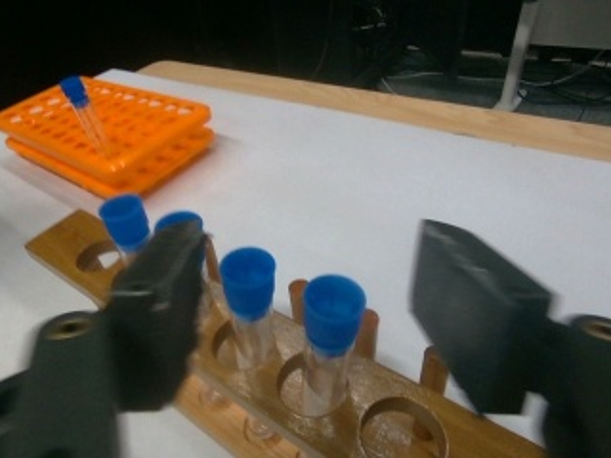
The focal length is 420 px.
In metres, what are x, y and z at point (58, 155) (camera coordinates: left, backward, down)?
(0.230, -0.366, -0.069)

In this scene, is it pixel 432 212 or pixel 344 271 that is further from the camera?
pixel 432 212

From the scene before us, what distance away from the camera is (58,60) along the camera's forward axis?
115.9 cm

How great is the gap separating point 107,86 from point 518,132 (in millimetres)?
445

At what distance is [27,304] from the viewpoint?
0.929 feet

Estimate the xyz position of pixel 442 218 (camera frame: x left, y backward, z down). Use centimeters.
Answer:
(-9.9, -31.5, -0.8)

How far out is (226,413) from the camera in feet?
0.655

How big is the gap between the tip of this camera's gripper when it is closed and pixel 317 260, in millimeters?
181

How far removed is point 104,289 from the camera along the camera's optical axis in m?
0.172

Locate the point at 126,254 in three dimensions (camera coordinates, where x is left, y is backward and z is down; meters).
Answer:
(0.070, -0.156, 0.010)

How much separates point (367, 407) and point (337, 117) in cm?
36.5

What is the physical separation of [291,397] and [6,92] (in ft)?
4.213

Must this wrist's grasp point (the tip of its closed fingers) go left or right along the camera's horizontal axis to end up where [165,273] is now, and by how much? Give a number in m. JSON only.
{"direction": "left", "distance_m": 0.024}

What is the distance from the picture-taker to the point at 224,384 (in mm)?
138

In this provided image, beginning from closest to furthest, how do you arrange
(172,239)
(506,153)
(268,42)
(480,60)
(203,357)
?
(172,239) → (203,357) → (506,153) → (268,42) → (480,60)

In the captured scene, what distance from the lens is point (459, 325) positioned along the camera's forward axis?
80mm

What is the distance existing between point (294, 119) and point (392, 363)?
30.2 centimetres

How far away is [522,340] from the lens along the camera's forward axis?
69 mm

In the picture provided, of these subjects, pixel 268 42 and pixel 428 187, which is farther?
pixel 268 42

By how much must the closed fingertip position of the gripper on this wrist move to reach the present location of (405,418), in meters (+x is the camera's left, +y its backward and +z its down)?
(-0.032, -0.016, 0.051)

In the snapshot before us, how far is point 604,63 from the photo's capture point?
1.820 m

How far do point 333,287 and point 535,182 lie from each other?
11.15 inches

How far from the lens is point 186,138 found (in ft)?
1.294

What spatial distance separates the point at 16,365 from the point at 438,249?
0.275 metres

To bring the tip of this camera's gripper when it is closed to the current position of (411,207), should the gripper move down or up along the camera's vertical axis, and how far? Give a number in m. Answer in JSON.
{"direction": "up", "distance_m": 0.023}

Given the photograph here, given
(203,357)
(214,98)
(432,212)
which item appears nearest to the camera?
(203,357)
